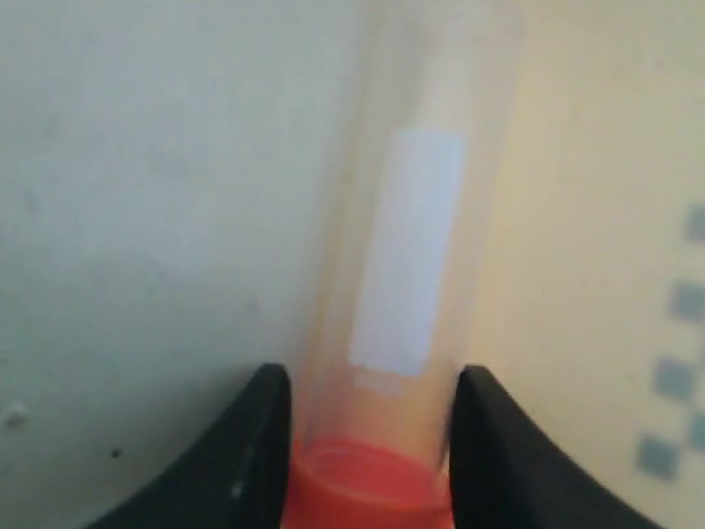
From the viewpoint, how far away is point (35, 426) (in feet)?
0.309

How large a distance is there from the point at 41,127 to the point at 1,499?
2.00 inches

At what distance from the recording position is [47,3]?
0.285ft

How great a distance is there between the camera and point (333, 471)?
0.320 feet

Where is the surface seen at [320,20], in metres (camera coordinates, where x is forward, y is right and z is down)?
(0.107, -0.005, -0.040)

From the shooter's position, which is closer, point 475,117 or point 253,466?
point 253,466

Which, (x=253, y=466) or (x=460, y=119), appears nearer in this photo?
(x=253, y=466)

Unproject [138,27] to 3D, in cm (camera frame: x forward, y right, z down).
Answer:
(9.3, -3.0, -3.4)

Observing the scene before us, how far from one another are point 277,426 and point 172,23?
0.197ft

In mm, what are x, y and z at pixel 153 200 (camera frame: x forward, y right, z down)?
(98, -29, -9)

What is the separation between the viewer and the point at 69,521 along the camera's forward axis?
0.099 m

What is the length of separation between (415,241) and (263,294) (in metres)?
0.027

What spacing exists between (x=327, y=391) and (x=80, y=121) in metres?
0.054

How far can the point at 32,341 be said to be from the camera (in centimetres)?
9.2

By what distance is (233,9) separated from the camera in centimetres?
10.0

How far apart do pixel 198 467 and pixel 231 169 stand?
0.149ft

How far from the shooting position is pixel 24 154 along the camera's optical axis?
8.8cm

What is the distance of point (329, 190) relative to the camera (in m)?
0.110

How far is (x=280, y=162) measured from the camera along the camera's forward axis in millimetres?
107
